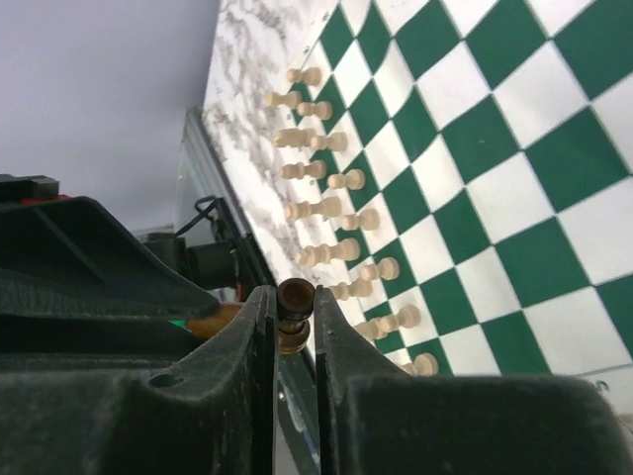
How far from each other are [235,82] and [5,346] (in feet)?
1.480

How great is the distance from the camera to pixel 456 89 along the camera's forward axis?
0.249m

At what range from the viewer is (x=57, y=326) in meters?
0.148

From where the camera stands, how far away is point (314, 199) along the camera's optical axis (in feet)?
1.328

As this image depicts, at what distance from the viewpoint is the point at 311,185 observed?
0.406 m

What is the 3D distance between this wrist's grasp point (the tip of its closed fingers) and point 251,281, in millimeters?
401

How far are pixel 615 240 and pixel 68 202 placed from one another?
0.233 meters

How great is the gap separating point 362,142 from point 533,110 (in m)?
0.139

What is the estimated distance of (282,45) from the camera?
0.421 metres

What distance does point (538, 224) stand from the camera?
0.217 metres

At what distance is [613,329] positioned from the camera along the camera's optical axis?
0.192m

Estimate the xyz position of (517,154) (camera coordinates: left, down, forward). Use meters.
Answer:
(-0.104, -0.042, 0.221)

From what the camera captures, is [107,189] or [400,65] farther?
[107,189]

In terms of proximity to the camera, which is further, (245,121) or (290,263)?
(245,121)

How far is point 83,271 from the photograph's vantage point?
154 millimetres

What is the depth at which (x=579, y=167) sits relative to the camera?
196 millimetres

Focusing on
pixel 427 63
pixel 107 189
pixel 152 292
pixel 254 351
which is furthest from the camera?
pixel 107 189

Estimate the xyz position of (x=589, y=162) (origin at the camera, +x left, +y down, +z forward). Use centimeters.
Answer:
(-12.3, -3.3, 19.2)

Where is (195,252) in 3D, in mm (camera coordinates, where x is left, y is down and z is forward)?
(154, 20, 544)

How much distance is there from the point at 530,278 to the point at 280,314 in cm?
14.8

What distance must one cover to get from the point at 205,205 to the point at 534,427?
0.676m

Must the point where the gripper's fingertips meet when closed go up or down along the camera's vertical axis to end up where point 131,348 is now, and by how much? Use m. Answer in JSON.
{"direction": "down", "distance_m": 0.020}

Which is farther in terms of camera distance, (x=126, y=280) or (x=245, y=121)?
(x=245, y=121)

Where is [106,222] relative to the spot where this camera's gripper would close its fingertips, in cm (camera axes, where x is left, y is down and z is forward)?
(8.0, -2.6, 2.6)

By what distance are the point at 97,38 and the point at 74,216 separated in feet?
1.666

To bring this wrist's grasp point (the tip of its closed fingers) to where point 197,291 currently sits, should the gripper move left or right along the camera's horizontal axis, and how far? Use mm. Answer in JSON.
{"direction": "left", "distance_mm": 39}

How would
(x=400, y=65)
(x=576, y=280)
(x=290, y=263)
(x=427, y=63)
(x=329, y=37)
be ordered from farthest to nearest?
(x=290, y=263), (x=329, y=37), (x=400, y=65), (x=427, y=63), (x=576, y=280)
